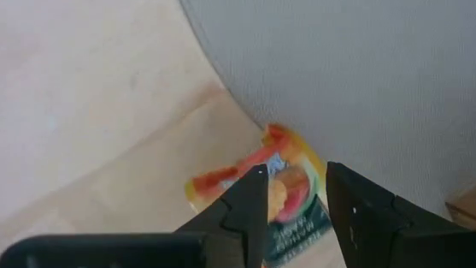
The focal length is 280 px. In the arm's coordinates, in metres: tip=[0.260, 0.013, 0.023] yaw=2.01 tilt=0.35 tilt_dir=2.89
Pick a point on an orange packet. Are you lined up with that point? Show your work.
Orange packet: at (279, 196)
Spot straight below the gripper: (277, 156)
Offset right in the image ≈ 0.001 m
Offset up in the image ≈ -0.019 m
Image right, in the arm's axes = (cos(yaw), sin(yaw)) = (cos(2.01), sin(2.01)) = (-0.425, 0.905)
Image up, in the arm's axes = (-sin(yaw), cos(yaw)) = (-0.905, -0.425)
Move = offset right * image right + offset up * image up = 0.001 * (-0.425, 0.905) + (-0.019) * (-0.905, -0.425) = (0.017, 0.009) m
Goal = tip + move = (0.260, 0.013) + (0.017, 0.009) = (0.277, 0.022) m
Length of the move = sqrt(0.017^2 + 0.009^2) = 0.019 m
Lined up (within 0.02 m)? 0.019 < 0.02, so yes
